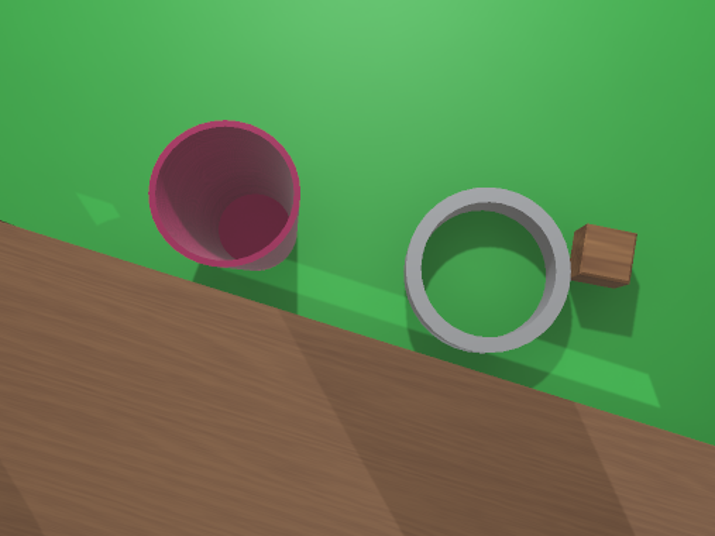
The vector from the cup at pixel (226, 196) to the cube at pixel (602, 256) has a length of 213 mm.
The depth of the cube at pixel (602, 256) is 413 mm.
As far as I can tell, the spot at pixel (497, 408) is 287 mm from the camera.
The Euclidean distance from the spot at pixel (220, 374) to the spot at pixel (185, 316) measures 26 mm.
The distance separating the spot at pixel (642, 353) and the spot at pixel (497, 408) is roughly 188 mm.
Of the cup at pixel (226, 196) and the spot at pixel (470, 515), the one farther from the camera is the cup at pixel (226, 196).
In camera coordinates, the spot at pixel (220, 374) has a depth of 289 mm.
